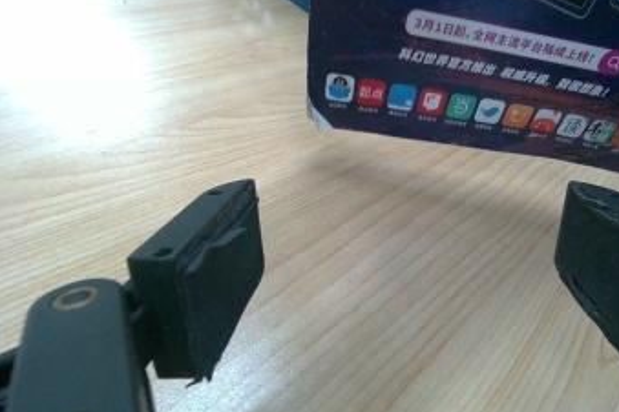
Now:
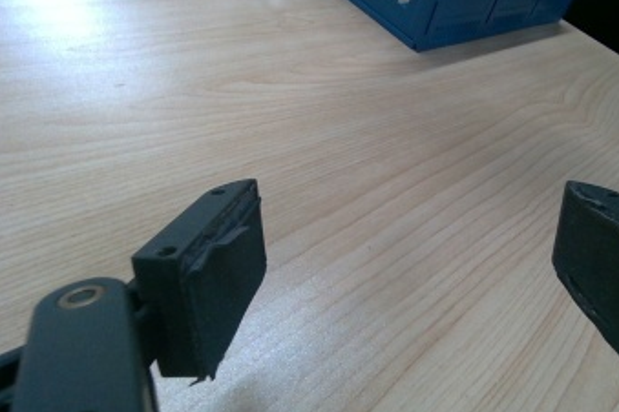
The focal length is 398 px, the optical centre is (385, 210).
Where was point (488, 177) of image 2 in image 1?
[468, 195]
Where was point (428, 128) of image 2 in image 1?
[405, 149]
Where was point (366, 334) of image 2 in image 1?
[347, 371]
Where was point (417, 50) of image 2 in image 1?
hidden
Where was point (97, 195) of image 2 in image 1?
[70, 249]
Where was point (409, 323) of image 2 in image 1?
[391, 356]
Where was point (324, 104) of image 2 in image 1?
[299, 134]
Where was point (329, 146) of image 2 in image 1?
[305, 177]
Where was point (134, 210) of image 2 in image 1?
[108, 262]
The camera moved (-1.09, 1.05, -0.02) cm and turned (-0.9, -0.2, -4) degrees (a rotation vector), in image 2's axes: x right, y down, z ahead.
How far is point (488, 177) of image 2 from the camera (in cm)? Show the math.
Match in image 1: (468, 195)
Lens distortion: small
Corrected for the turn = (468, 195) rotated by (0.9, 0.2, 4) degrees = (471, 195)
Disparity in y = 195 − 177 = 18 px
Pixels from centre = 195 − 210 = -15 px
Depth = (focal length × move down − pixels from centre × move ahead) / disparity = (398 × 1.05 − (-15) × (-0.02)) / 18 = (417.9 − 0.3) / 18 = 417.6 / 18 = 23.2 cm
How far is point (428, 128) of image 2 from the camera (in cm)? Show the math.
Match in image 1: (405, 149)
Lens distortion: small
Corrected for the turn = (405, 149) rotated by (0.9, 0.2, 4) degrees = (411, 144)
Disparity in x = 411 − 428 = -17 px
Pixels from centre = 411 − 385 = 26 px
Depth = (focal length × move right − pixels from centre × move ahead) / disparity = (398 × (-1.09) − 26 × (-0.02)) / (-17) = (-433.82 − (-0.52)) / (-17) = -433.3 / (-17) = 25.5 cm
